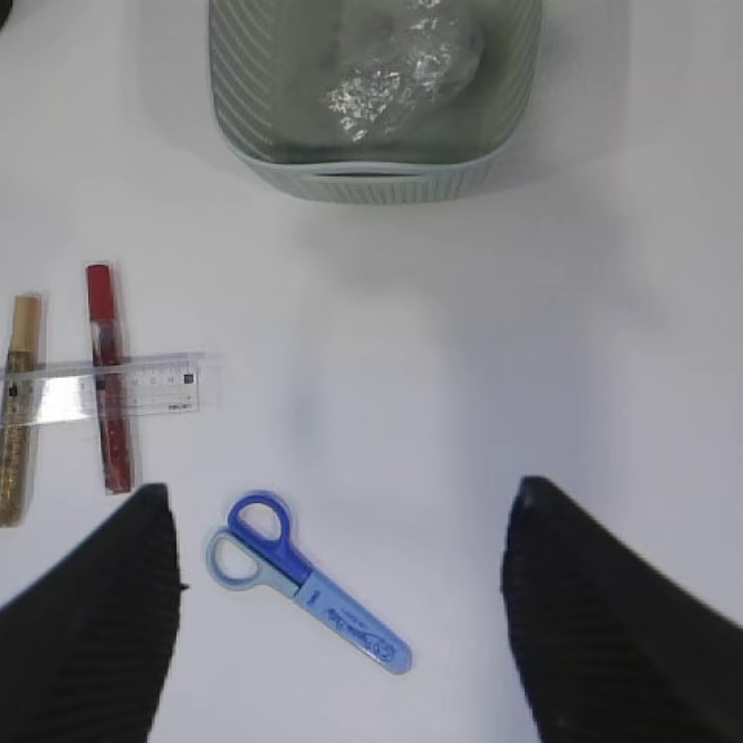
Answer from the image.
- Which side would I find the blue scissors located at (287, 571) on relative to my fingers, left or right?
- Left, no doubt.
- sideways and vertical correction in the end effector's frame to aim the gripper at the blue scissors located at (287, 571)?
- It's 2.3 cm left and 20.6 cm down in the gripper's frame.
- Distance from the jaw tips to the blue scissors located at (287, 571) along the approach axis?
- That'd be 22.0 cm.
